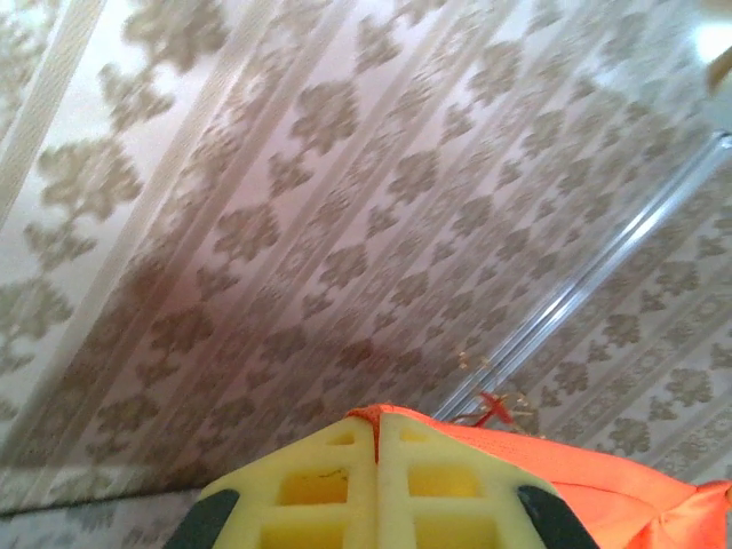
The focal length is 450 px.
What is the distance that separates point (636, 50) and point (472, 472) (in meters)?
0.655

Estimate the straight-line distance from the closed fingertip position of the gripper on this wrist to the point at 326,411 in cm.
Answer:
68.9

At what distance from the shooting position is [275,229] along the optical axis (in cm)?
44.8

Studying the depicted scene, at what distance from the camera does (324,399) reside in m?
0.723

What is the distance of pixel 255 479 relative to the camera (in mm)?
67

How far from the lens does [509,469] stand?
0.068 meters

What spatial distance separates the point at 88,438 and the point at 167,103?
39.9cm

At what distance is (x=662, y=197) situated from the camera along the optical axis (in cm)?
83.8

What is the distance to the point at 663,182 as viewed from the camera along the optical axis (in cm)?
82.9

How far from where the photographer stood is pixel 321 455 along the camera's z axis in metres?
0.073

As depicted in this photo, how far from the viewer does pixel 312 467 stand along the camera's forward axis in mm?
72

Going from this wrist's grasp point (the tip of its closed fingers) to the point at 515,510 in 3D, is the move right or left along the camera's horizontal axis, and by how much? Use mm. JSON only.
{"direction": "right", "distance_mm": 17}

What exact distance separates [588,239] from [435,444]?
86.1 cm

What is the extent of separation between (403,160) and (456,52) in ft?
0.379

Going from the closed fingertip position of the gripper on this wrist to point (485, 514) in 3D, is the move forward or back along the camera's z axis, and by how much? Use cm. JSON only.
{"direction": "back", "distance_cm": 3.5}

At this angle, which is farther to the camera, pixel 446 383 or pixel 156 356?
pixel 446 383

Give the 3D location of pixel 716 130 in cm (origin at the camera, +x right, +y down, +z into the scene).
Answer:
(62.8, -26.1, 79.9)

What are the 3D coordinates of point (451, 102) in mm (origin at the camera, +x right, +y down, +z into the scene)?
(83, -178, 456)

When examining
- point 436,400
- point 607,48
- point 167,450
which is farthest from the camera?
point 436,400

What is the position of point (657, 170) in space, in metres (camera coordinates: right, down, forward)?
(0.514, -0.187, 0.790)

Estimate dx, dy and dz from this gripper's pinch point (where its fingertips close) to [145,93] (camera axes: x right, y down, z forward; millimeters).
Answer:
(-159, -162, 217)

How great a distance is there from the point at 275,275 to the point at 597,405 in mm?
699

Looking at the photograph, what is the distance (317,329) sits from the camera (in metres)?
0.592

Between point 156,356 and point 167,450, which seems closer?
point 156,356

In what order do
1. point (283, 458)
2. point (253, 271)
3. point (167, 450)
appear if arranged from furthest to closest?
point (167, 450), point (253, 271), point (283, 458)

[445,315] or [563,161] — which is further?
[445,315]

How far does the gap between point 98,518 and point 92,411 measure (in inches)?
7.09
